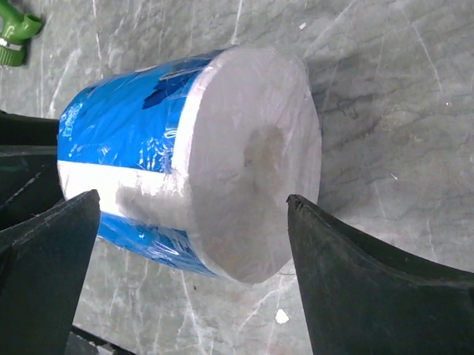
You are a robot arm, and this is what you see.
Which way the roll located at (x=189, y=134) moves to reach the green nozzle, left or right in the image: left.
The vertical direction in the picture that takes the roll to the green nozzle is up.
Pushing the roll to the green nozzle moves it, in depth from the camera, farther
